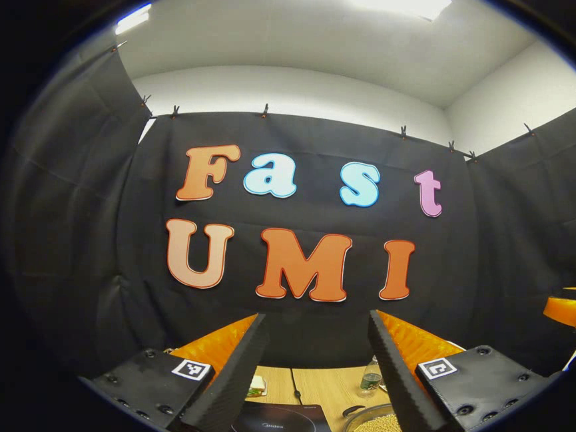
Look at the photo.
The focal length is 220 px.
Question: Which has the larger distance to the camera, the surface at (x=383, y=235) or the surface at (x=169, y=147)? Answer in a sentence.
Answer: The surface at (x=169, y=147) is further away.

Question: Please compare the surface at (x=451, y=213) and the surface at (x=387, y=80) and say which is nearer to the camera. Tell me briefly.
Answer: Should be the surface at (x=451, y=213).

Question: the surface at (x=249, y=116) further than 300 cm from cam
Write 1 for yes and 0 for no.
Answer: 0

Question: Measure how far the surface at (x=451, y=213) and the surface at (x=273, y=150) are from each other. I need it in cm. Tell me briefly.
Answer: Best guess: 98.5 cm.

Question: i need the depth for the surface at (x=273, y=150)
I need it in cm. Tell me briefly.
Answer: Roughly 98.7 cm from the viewpoint.

